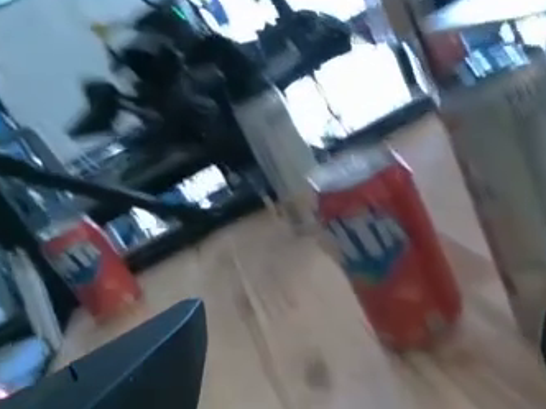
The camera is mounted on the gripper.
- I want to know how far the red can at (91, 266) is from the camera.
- 61.8 cm
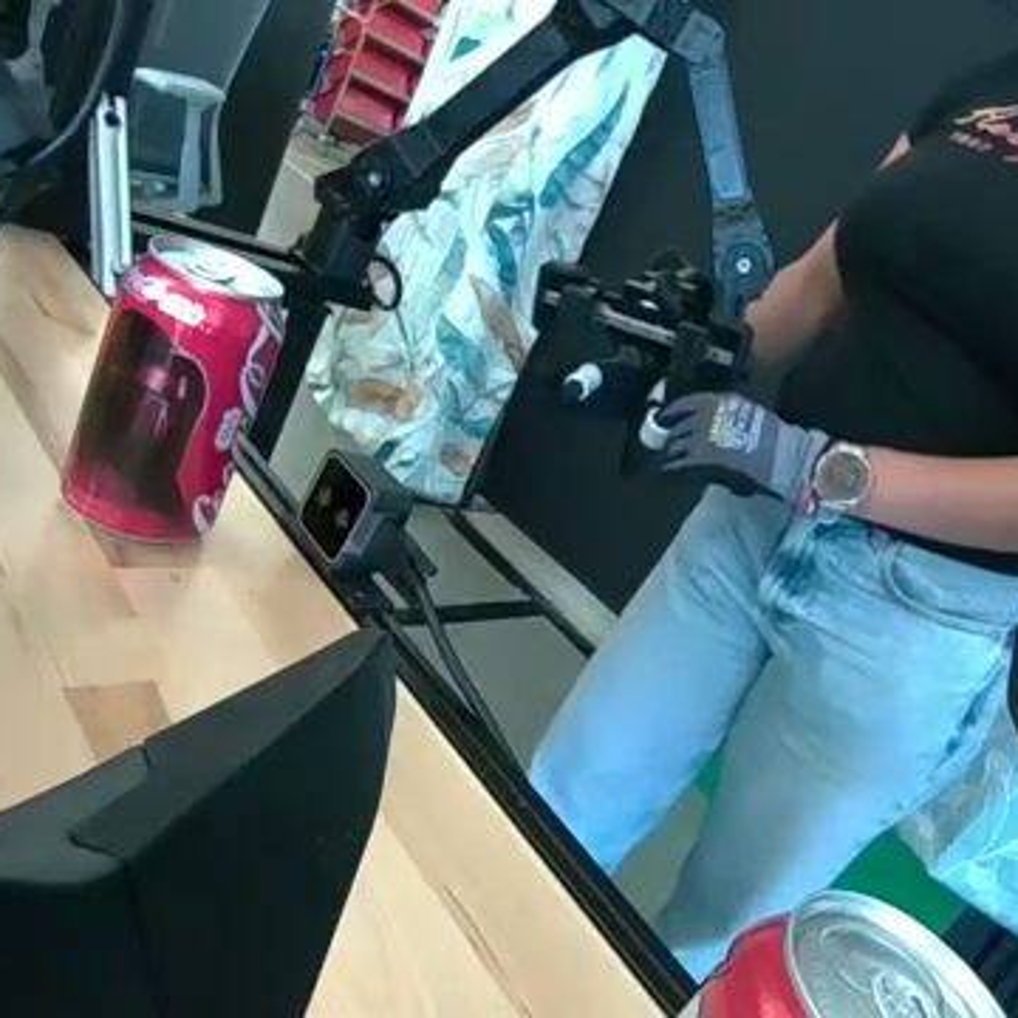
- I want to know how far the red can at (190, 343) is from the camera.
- 36.9 cm
